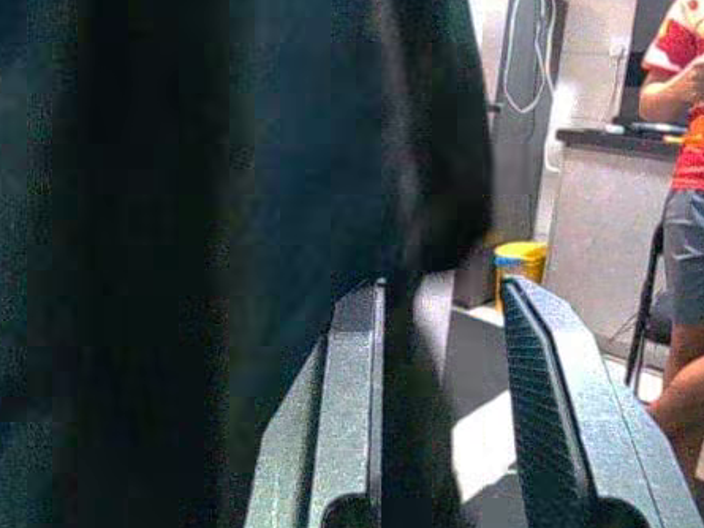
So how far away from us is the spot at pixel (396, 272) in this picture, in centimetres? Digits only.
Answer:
11.6
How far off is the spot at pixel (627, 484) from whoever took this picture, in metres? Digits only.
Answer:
0.067
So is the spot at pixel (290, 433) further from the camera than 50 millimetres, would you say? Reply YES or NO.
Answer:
YES
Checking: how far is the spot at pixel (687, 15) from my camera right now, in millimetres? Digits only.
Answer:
1171
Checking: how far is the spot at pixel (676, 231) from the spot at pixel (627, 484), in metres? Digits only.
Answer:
1.268
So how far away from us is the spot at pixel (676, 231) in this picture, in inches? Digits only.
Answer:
46.8
